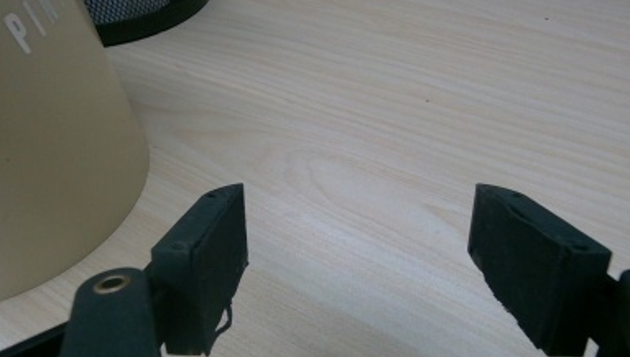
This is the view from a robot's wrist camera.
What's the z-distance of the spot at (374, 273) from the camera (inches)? 6.3 inches
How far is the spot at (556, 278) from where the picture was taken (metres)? 0.066 metres
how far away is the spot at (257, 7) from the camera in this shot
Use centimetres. 33.0 centimetres
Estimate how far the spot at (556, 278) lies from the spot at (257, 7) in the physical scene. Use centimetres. 33.2 centimetres
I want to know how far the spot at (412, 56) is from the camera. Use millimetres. 273 millimetres
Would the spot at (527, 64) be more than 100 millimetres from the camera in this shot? yes
